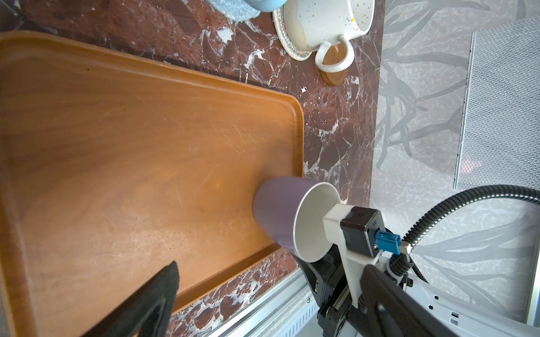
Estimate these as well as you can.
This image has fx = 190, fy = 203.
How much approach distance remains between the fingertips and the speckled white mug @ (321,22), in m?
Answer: 0.223 meters
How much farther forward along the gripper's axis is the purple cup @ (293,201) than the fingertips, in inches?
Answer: 4.4 inches
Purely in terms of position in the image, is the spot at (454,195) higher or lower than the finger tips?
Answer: higher
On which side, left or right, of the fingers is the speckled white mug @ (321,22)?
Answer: right
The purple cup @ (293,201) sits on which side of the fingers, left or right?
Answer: right
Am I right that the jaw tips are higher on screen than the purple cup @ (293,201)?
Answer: no
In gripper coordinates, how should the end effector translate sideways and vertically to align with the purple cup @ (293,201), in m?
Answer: right: 0.029 meters; down: 0.038 meters
